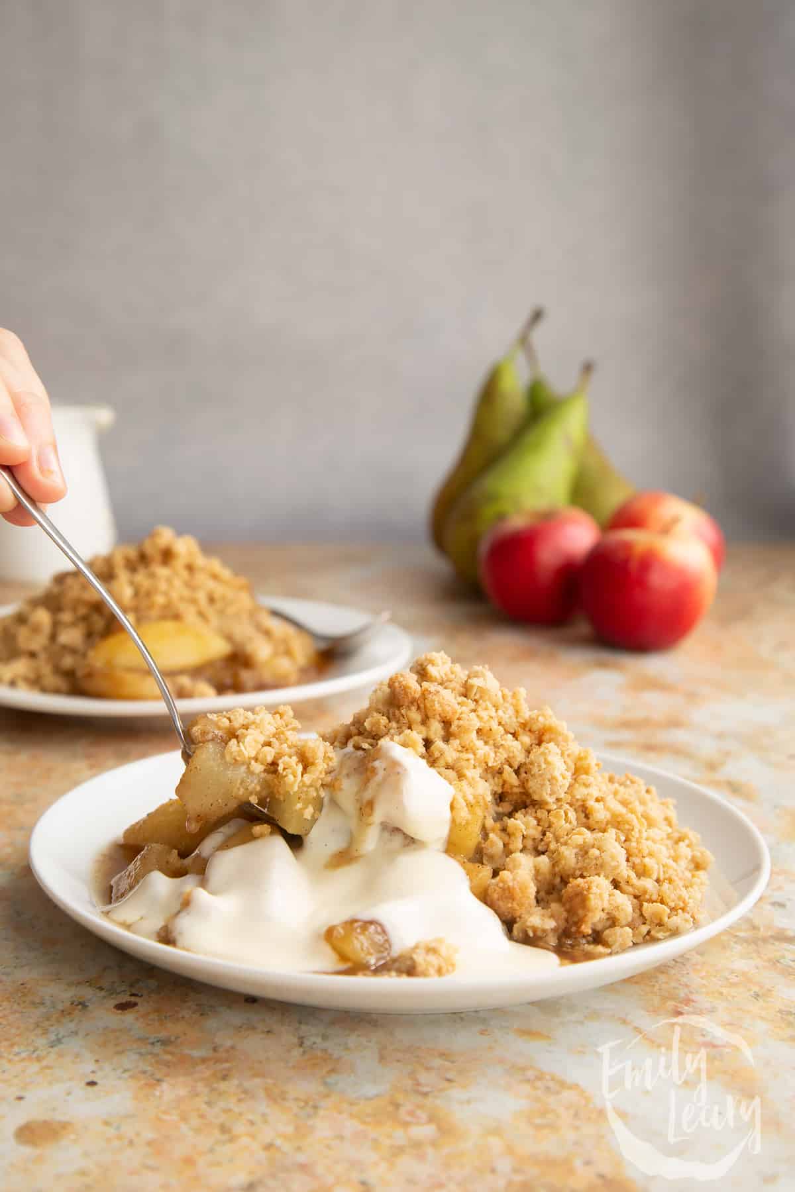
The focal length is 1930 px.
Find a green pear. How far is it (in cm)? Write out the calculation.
Pixel: (485, 432)
Endpoints: (435, 542), (540, 312)
Apparent span = sqrt((540 - 435)^2 + (542 - 312)^2) = 253 px
True span ≈ 13.5 cm
Depth = focal length * true span / apparent span = 1930 * 13.5 / 253 = 103.0 cm
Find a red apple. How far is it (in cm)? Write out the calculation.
Pixel: (646, 588)
Endpoints: (581, 601), (717, 573)
Apparent span = sqrt((717 - 581)^2 + (601 - 573)^2) = 139 px
True span ≈ 6.3 cm
Depth = focal length * true span / apparent span = 1930 * 6.3 / 139 = 87.5 cm
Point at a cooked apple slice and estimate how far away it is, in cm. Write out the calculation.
Pixel: (240, 788)
Endpoints: (181, 777), (318, 812)
Apparent span = sqrt((318 - 181)^2 + (812 - 777)^2) = 141 px
True span ≈ 4.0 cm
Depth = focal length * true span / apparent span = 1930 * 4.0 / 141 = 54.8 cm
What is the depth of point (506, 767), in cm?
55.3
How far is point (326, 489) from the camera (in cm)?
128.2
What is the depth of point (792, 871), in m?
0.609
